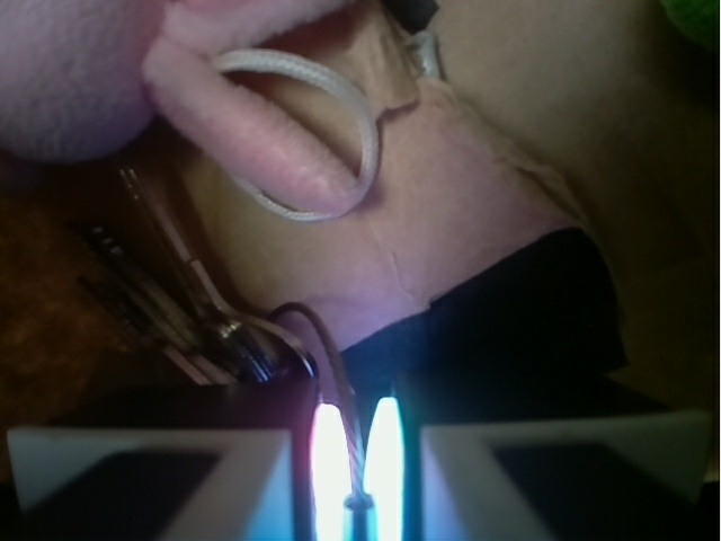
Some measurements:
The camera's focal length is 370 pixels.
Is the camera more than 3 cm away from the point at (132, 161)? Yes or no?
yes
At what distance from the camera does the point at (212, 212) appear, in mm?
The z-distance from the camera to the point at (212, 212) is 70 mm.
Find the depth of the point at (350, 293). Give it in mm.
The point at (350, 293) sits 67 mm from the camera.
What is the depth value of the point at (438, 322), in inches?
From the viewpoint of this photo, the point at (438, 322) is 2.5 in away.
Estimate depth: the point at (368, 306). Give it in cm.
The point at (368, 306) lies at roughly 6.6 cm from the camera.
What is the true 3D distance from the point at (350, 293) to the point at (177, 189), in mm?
The point at (350, 293) and the point at (177, 189) are 39 mm apart.
